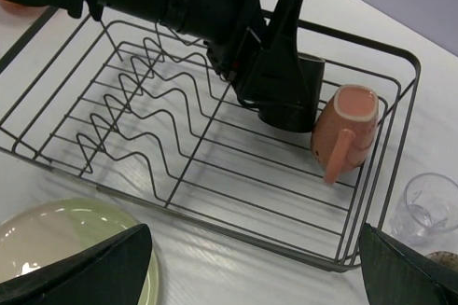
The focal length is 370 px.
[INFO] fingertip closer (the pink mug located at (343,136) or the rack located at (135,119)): pink mug
